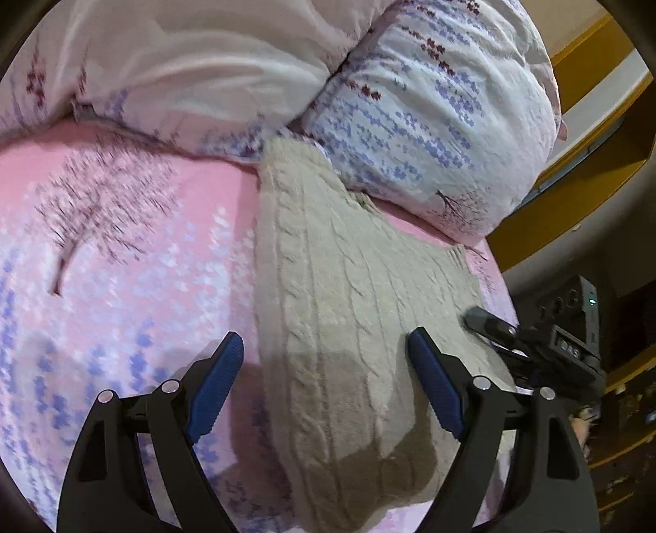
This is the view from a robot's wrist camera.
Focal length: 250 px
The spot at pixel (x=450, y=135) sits 0.208m from the camera.
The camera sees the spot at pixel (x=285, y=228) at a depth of 0.124m.
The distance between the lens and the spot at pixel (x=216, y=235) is 0.147m.
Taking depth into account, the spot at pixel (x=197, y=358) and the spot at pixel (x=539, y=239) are 1.722m apart.
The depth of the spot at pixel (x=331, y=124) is 0.199m.
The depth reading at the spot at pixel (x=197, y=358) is 0.108m.
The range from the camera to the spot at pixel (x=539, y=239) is 1.135m.
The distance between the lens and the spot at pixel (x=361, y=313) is 0.114m.
